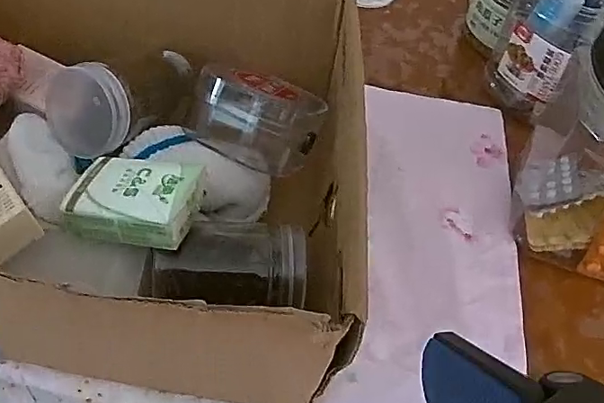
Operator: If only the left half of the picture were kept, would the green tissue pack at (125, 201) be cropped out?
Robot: No.
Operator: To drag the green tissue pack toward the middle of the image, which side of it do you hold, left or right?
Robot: Right.
